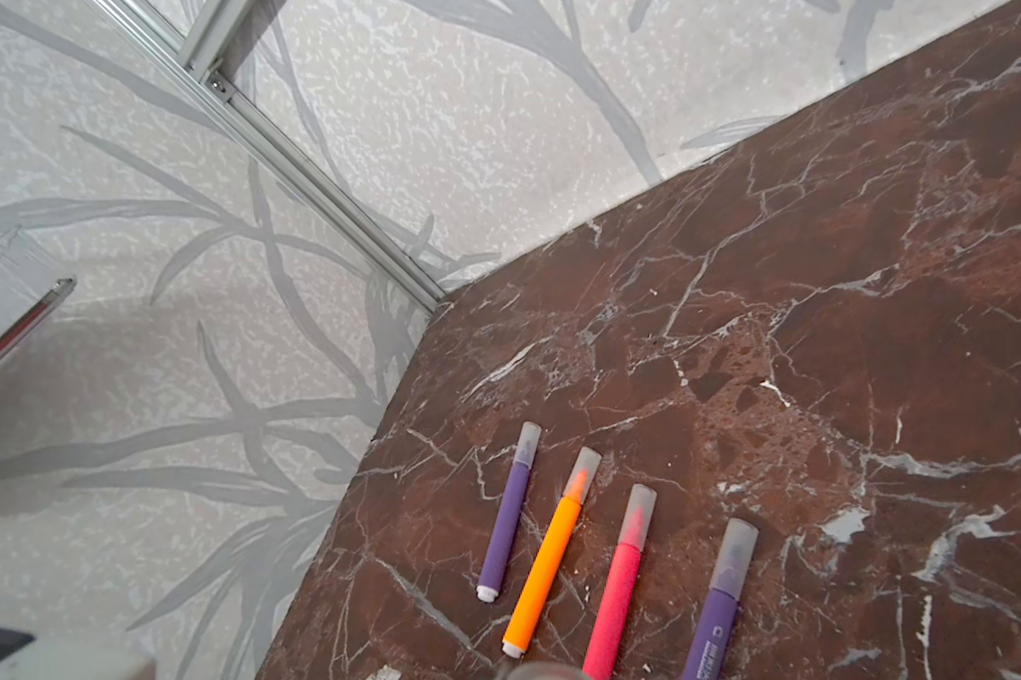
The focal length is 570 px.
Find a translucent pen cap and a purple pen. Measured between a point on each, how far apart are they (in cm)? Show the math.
Translucent pen cap: pixel (741, 534), depth ≈ 29.3 cm
Purple pen: pixel (514, 495), depth ≈ 43.7 cm
Gap in the image plane ≈ 12.4 cm
Depth gap = 43.7 - 29.3 = 14.4 cm
Distance = sqrt(gap in the image plane^2 + depth gap^2) = sqrt(12.4^2 + 14.4^2) = 19.0 cm
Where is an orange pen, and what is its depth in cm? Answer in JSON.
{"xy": [520, 633], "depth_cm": 35.3}
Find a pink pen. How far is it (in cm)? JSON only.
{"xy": [639, 513], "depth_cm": 34.5}
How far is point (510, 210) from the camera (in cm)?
72.3
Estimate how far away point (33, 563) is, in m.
0.515
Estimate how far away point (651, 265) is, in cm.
51.1
